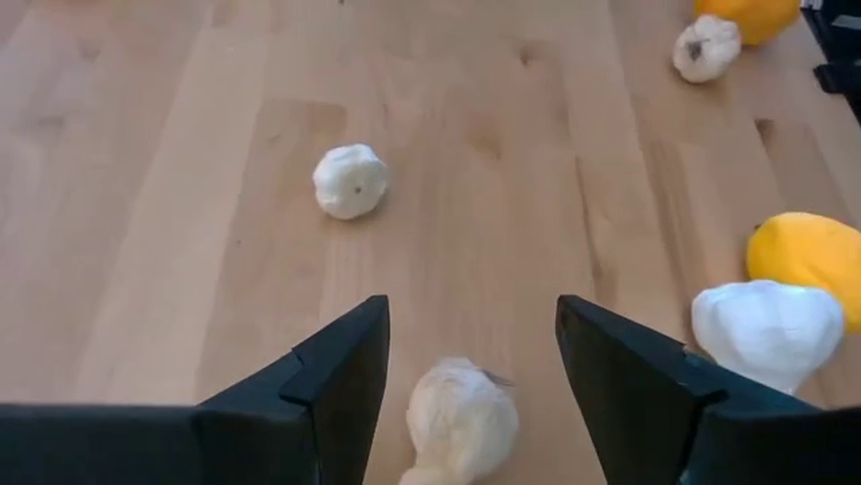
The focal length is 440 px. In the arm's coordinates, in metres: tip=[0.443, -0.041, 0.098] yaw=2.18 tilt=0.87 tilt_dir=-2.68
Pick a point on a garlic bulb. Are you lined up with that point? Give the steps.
Garlic bulb: pixel (462, 421)
Spot straight below the gripper: (433, 378)
Gap right in the image: about 0.009 m
Gap up in the image: about -0.016 m
Image right, in the arm's axes = (cos(yaw), sin(yaw)) = (cos(2.18), sin(2.18)) = (-0.572, 0.820)
Image up, in the arm's axes = (-sin(yaw), cos(yaw)) = (-0.820, -0.572)
Move = gap right * image right + gap up * image up = 0.009 * (-0.572, 0.820) + (-0.016) * (-0.820, -0.572) = (0.008, 0.017) m
Target = tip + move = (0.443, -0.041) + (0.008, 0.017) = (0.451, -0.024) m
Length of the move = sqrt(0.008^2 + 0.017^2) = 0.019 m
Lined up (within 0.02 m)? 0.019 < 0.02, so yes
